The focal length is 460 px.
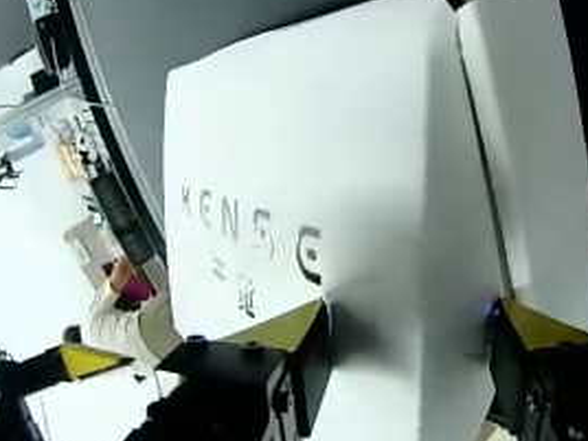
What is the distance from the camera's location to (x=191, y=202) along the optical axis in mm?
213

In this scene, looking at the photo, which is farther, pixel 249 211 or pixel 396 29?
pixel 249 211

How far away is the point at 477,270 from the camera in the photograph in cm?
10.2

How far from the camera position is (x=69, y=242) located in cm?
322.5

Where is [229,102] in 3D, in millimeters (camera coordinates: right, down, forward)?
(-24, -41, 162)

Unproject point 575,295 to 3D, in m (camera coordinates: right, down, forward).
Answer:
(0.077, 0.024, 0.111)

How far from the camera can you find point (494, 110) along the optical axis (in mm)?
86

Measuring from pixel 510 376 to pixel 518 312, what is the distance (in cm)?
1.5

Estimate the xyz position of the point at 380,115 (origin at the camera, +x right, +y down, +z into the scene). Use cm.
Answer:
(1.9, -2.3, 9.9)

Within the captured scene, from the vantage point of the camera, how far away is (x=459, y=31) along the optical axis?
0.081 m

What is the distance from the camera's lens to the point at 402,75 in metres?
0.091

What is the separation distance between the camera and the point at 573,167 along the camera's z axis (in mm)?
99

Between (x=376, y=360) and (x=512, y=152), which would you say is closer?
(x=512, y=152)

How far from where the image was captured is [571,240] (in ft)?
0.344

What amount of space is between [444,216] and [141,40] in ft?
1.251

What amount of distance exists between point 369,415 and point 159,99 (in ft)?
1.231

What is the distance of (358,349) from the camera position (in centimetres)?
11.9

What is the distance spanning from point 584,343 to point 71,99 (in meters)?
1.498

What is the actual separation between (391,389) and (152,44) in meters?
0.352

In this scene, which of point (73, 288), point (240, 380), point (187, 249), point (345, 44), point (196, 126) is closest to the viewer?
point (240, 380)

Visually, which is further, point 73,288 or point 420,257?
point 73,288

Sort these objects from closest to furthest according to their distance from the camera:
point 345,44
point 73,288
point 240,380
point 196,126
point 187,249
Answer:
point 240,380 → point 345,44 → point 196,126 → point 187,249 → point 73,288

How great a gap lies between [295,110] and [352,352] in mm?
67
